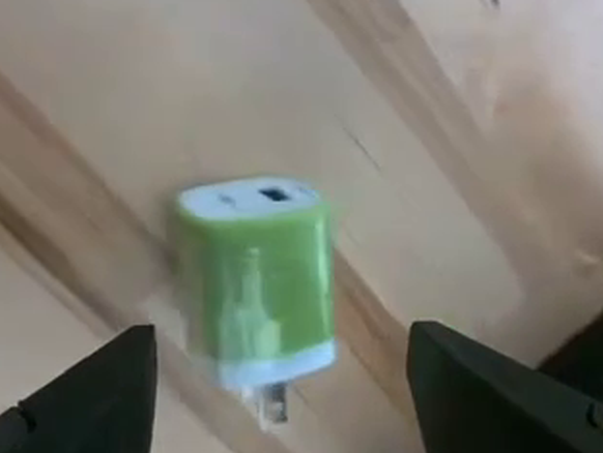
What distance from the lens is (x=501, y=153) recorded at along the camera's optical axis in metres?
0.160

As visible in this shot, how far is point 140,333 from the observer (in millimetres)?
100

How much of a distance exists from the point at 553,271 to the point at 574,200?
0.79 inches

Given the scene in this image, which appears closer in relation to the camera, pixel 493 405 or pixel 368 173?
pixel 493 405

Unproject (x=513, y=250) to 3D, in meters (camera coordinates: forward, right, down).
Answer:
(0.170, 0.055, 0.006)

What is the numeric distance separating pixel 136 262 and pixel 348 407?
0.235 feet

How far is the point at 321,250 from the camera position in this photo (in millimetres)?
124

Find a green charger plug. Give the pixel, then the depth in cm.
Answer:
(256,285), 12.1 cm

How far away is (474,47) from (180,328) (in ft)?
0.305

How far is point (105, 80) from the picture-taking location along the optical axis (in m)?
0.124

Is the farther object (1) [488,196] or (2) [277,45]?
(1) [488,196]

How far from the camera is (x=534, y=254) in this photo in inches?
6.80

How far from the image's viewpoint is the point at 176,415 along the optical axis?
6.07 inches

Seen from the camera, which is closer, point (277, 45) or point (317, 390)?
point (277, 45)

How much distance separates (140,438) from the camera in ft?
0.298

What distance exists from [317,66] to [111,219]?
5.5 cm

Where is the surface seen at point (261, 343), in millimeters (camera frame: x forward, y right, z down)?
(124, -8, 23)

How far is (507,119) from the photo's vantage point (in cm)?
15.7
